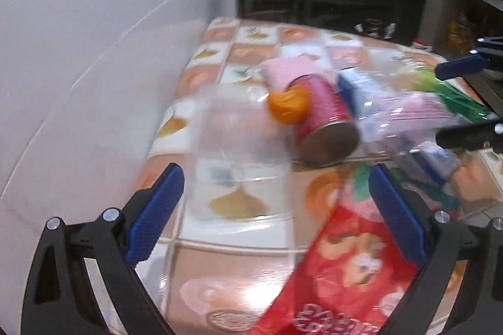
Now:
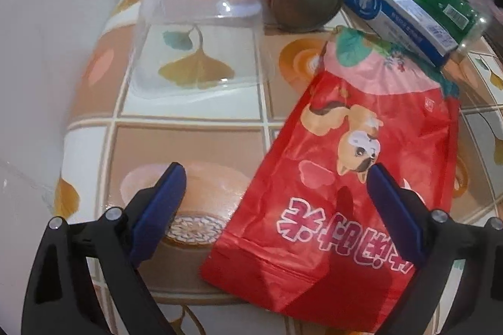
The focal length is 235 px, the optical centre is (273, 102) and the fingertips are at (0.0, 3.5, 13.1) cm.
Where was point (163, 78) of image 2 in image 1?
[212, 211]
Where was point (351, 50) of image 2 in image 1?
[364, 185]
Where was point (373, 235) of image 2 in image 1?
[367, 328]
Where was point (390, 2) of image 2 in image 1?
[402, 133]
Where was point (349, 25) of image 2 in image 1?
[366, 156]
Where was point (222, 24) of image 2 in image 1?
[257, 165]
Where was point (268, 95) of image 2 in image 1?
[294, 228]
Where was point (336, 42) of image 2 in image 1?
[353, 178]
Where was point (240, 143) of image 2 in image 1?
[272, 265]
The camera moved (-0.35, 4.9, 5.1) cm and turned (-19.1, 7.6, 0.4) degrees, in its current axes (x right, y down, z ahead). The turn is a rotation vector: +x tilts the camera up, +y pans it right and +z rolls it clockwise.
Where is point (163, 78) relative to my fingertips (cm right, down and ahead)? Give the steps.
Same point in image 1: (212, 211)
Lens distortion: too large to triangulate
Depth: about 15.4 cm
Right of the camera: about -7.8 cm
Down from the camera: about -1.7 cm
Offset = (right, down, depth) - fingertips = (-7.8, -1.7, 15.4) - (0.0, 3.5, 13.1) = (-7.8, -5.2, 2.3) cm
Between the fingers? no
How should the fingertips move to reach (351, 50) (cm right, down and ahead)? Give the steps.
Same point in image 1: (364, 185)
Lens distortion: too large to triangulate
Depth: about 18.2 cm
Right of the camera: about 6.4 cm
Down from the camera: about -4.3 cm
Offset = (right, down, depth) - fingertips = (6.4, -4.3, 18.2) - (0.0, 3.5, 13.1) = (6.4, -7.8, 5.1) cm
Between the fingers? no
